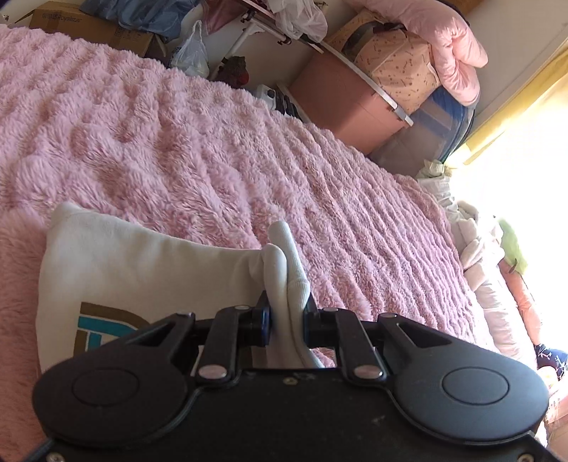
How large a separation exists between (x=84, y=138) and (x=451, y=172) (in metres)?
1.48

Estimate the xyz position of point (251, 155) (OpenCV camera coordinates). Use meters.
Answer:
(-0.071, -0.135, 0.460)

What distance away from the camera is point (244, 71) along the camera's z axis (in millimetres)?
1043

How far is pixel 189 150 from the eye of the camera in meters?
0.34

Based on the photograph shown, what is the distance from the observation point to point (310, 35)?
2.944 feet

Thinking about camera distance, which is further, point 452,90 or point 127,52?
point 452,90

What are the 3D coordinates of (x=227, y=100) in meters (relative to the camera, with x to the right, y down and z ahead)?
(-0.151, -0.309, 0.558)

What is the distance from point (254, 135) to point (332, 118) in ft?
2.48

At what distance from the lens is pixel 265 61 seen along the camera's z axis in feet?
3.92

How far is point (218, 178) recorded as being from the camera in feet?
1.15

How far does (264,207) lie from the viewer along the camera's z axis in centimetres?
37.9

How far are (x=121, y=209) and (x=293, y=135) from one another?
0.52m

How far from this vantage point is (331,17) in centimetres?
108.6

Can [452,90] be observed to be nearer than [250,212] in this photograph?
No

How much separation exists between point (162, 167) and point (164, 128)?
105mm

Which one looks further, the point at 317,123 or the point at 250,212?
the point at 317,123

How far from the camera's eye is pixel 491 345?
75.9 centimetres

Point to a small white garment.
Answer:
[142, 270]

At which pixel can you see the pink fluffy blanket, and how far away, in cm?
(178,142), 33.9 cm
